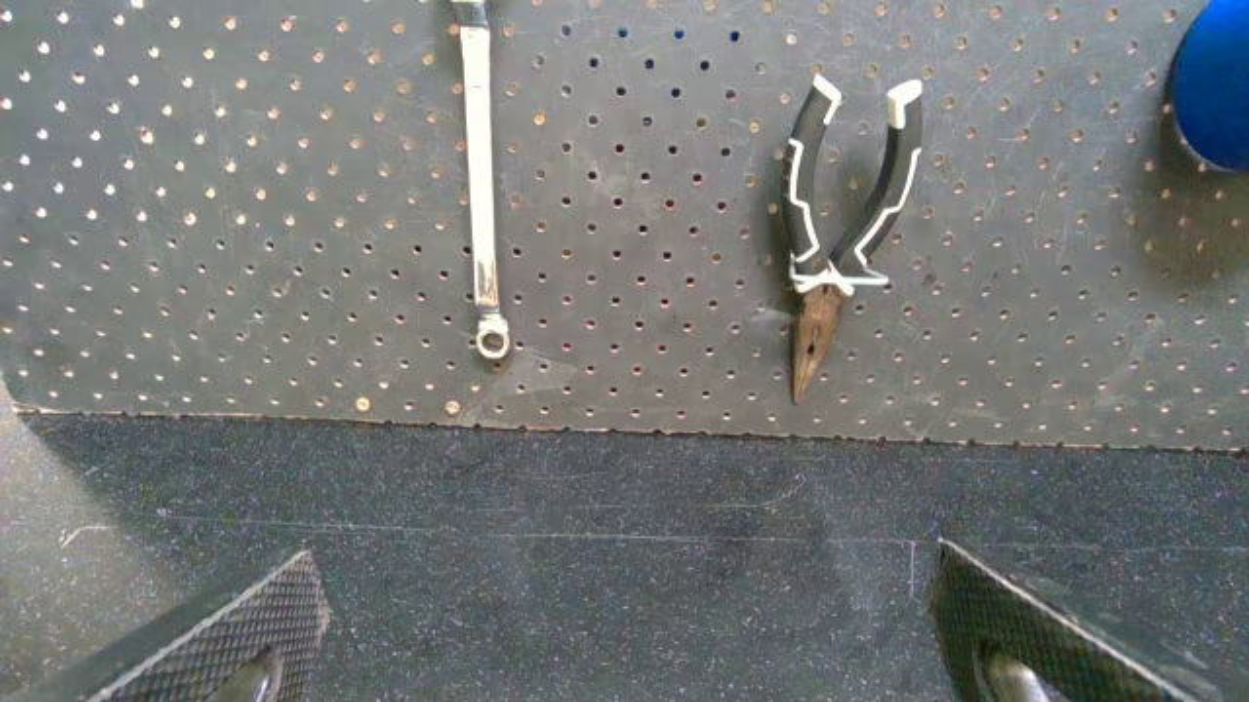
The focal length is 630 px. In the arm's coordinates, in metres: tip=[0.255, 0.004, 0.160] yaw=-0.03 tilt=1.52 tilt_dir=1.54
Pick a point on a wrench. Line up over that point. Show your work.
Wrench: pixel (479, 178)
Where the gripper would land: below the picture
Gap right in the picture: about -0.081 m
Gap up in the picture: about 0.240 m
Picture right, in the arm's axes = (cos(yaw), sin(yaw)) = (cos(-0.03), sin(-0.03)) = (1.000, -0.030)
Picture up, in the arm's axes = (-sin(yaw), cos(yaw)) = (0.030, 1.000)
Move = gap right * picture right + gap up * picture up = -0.081 * (1.000, -0.030) + 0.240 * (0.030, 1.000) = (-0.074, 0.242) m
Target = tip + move = (0.255, 0.004) + (-0.074, 0.242) = (0.181, 0.246) m
Length of the move = sqrt((-0.074)^2 + 0.242^2) = 0.253 m
Lined up before the move (within 0.02 m)? 0.253 >= 0.02, so no
